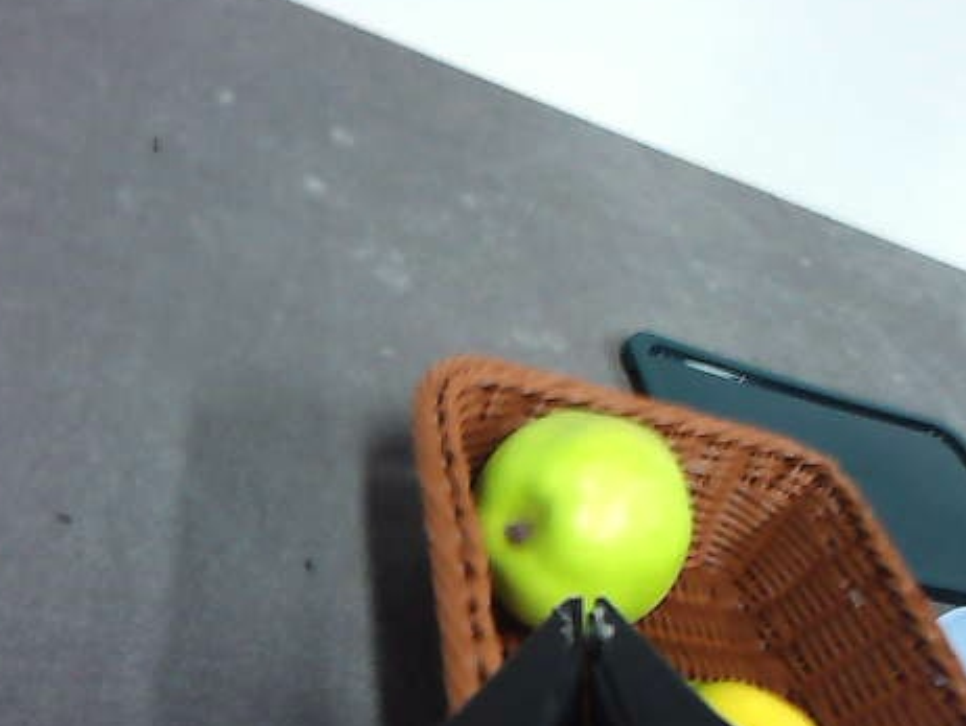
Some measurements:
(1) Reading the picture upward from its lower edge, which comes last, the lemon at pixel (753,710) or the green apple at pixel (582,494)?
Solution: the green apple
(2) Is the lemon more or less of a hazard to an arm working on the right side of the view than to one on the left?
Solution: more
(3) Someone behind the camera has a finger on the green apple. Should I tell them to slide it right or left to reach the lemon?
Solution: right
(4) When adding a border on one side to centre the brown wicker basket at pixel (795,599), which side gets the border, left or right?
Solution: right
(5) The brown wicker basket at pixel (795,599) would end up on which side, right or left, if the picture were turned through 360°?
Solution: right
